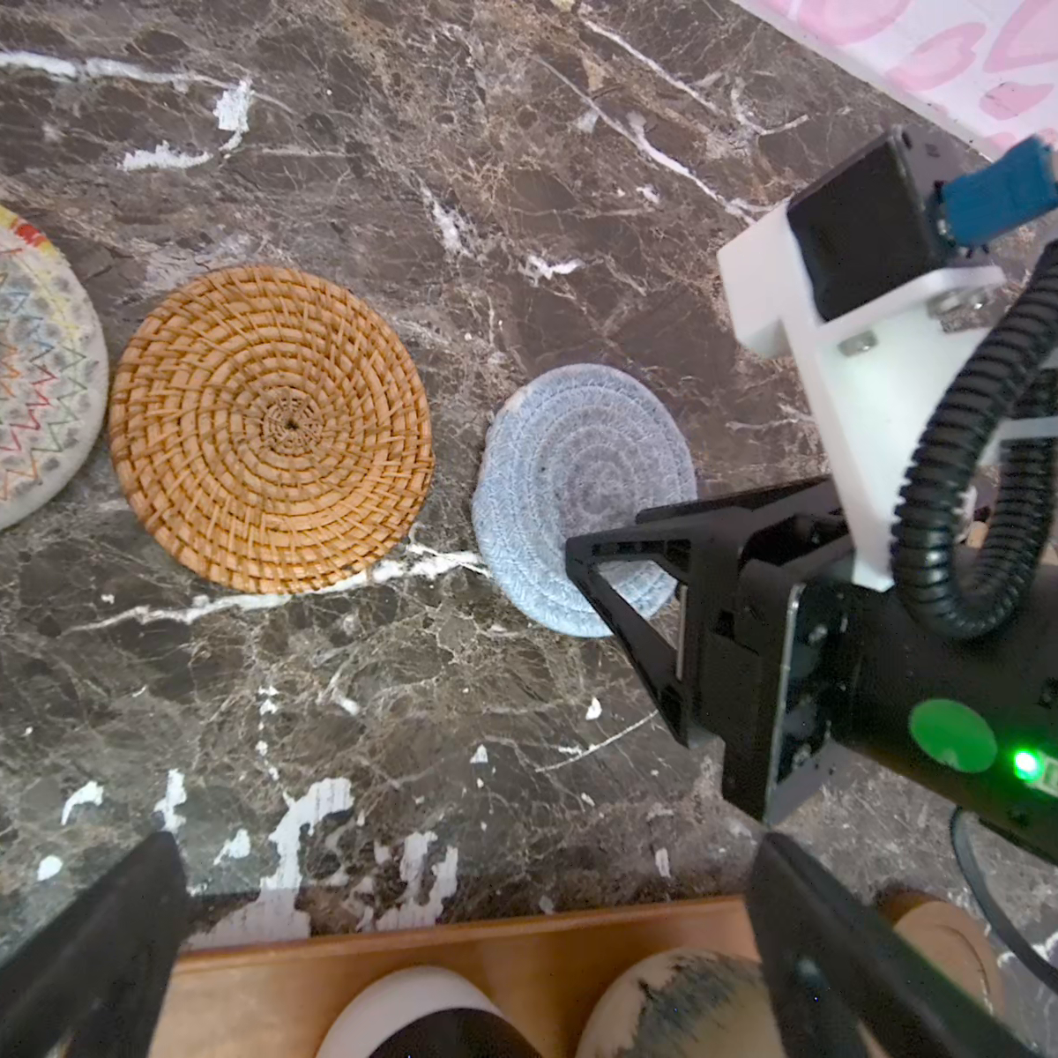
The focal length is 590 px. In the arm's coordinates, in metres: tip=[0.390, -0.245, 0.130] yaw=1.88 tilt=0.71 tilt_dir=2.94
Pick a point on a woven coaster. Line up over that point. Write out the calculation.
Woven coaster: at (268, 413)
Spot straight below the gripper: (321, 736)
Error right in the image ≈ -0.022 m
Error up in the image ≈ 0.103 m
Image right, in the arm's axes = (cos(yaw), sin(yaw)) = (cos(1.88), sin(1.88)) = (-0.304, 0.953)
Image up, in the arm's axes = (-sin(yaw), cos(yaw)) = (-0.953, -0.304)
Move = error right × image right + error up × image up = -0.022 × (-0.304, 0.953) + 0.103 × (-0.953, -0.304) = (-0.091, -0.052) m
Target = tip + move = (0.390, -0.245) + (-0.091, -0.052) = (0.299, -0.297) m
Distance to move = √((-0.091)² + (-0.052)²) = 0.105 m
Lined up to begin with (within 0.02 m)? 0.105 ≥ 0.02, so no
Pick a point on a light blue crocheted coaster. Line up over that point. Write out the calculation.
Light blue crocheted coaster: at (585, 450)
Spot straight below the gripper: (321, 736)
Error right in the image ≈ 0.102 m
Error up in the image ≈ 0.101 m
Image right, in the arm's axes = (cos(yaw), sin(yaw)) = (cos(1.88), sin(1.88)) = (-0.304, 0.953)
Image up, in the arm's axes = (-sin(yaw), cos(yaw)) = (-0.953, -0.304)
Move = error right × image right + error up × image up = 0.102 × (-0.304, 0.953) + 0.101 × (-0.953, -0.304) = (-0.127, 0.067) m
Target = tip + move = (0.390, -0.245) + (-0.127, 0.067) = (0.263, -0.178) m
Distance to move = √((-0.127)² + 0.067²) = 0.144 m
Lined up to begin with (within 0.02 m)? 0.144 ≥ 0.02, so no
